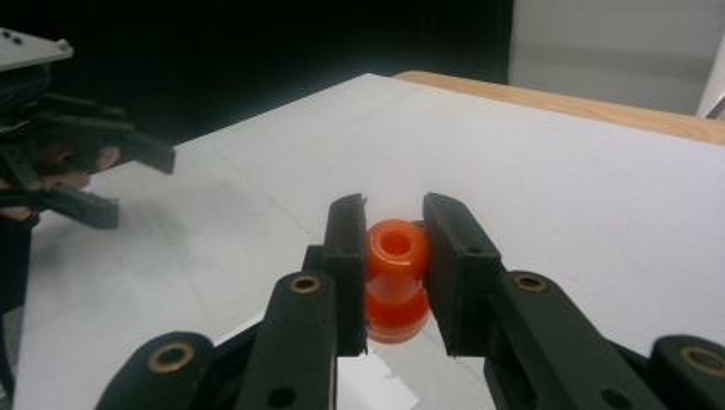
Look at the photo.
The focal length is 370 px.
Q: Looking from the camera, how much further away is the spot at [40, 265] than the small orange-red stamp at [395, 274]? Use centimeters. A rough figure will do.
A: 23 centimeters
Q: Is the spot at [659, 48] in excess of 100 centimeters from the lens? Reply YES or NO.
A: YES
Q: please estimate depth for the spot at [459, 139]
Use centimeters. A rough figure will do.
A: 39 centimeters
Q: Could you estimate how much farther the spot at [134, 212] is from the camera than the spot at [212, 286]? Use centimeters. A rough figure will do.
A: 10 centimeters
